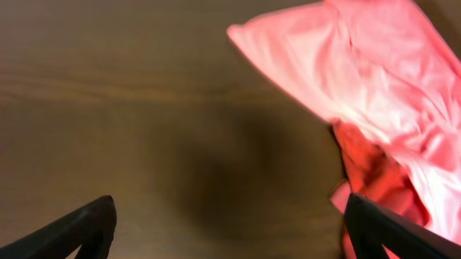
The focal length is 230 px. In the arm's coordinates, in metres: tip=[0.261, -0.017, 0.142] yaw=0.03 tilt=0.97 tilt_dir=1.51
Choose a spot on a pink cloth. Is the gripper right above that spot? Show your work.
Pink cloth: at (356, 55)
Where the gripper would land: (207, 244)
Error right in the picture ≈ 0.220 m
Error up in the picture ≈ 0.273 m
Picture right, in the arm's axes = (cos(yaw), sin(yaw)) = (cos(0.03), sin(0.03)) = (1.000, 0.030)
Picture up, in the arm's axes = (-sin(yaw), cos(yaw)) = (-0.030, 1.000)
Move = error right × picture right + error up × picture up = 0.220 × (1.000, 0.030) + 0.273 × (-0.030, 1.000) = (0.212, 0.280) m
Goal = tip + move = (0.261, -0.017) + (0.212, 0.280) = (0.473, 0.263) m
Distance to move = √(0.212² + 0.280²) = 0.351 m
Lined up (within 0.02 m)? 0.351 ≥ 0.02, so no
